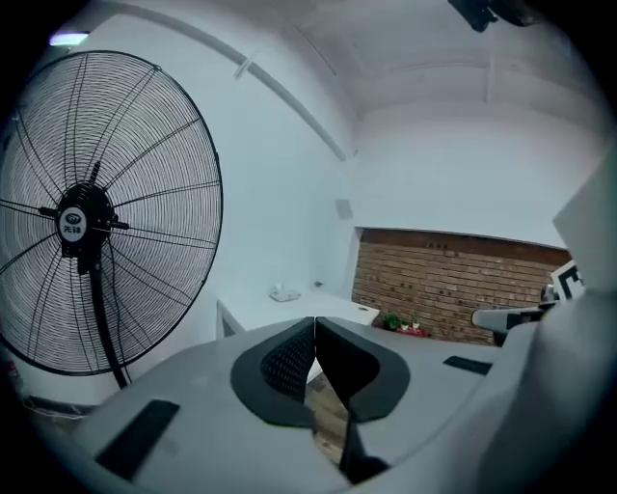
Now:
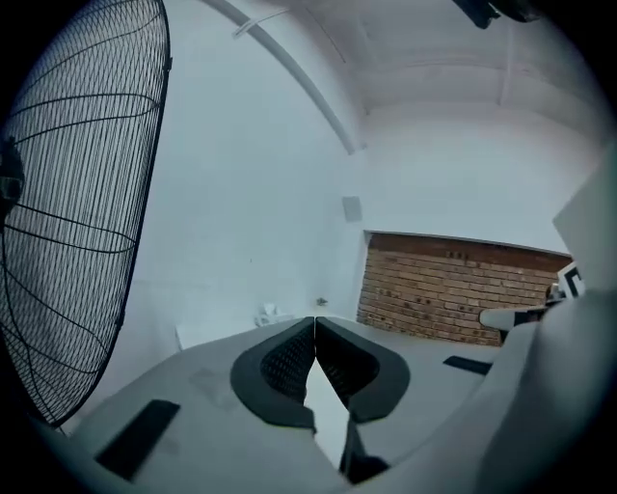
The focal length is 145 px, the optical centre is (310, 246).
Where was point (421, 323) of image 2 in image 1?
[405, 304]
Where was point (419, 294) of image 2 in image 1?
[403, 280]
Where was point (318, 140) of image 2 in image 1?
[312, 156]
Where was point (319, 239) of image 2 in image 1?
[315, 235]
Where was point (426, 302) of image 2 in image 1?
[409, 286]
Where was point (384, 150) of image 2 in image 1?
[372, 155]
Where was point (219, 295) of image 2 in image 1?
[244, 276]
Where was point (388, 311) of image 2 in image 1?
[377, 294]
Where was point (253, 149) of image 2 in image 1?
[262, 174]
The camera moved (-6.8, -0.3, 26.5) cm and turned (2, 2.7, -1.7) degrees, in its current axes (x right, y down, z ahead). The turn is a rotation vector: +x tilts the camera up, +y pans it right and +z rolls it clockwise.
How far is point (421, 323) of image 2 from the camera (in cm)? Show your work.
Match in image 1: (405, 304)
Lens distortion: too large to triangulate
Depth by eye: about 89.5 cm
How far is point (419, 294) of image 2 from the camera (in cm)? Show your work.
Match in image 1: (403, 280)
Lens distortion: too large to triangulate
Depth by eye: about 95.8 cm
